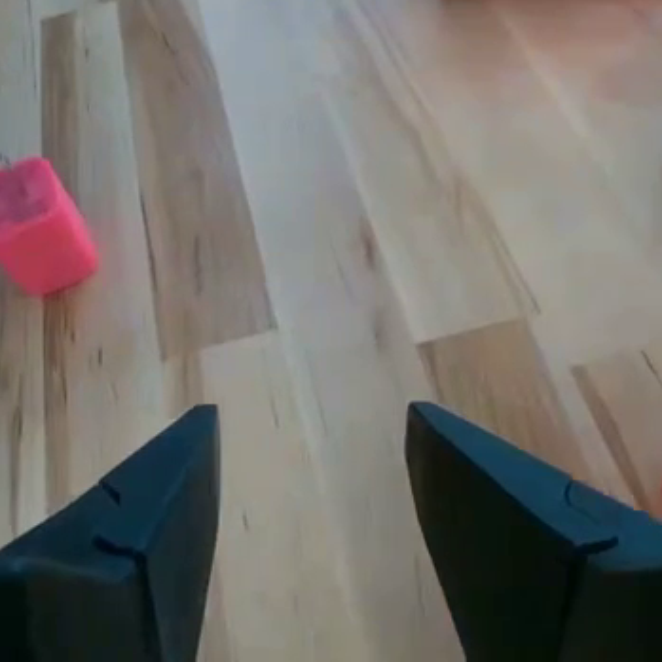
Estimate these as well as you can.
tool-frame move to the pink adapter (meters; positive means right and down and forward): (-0.094, -0.010, 0.115)
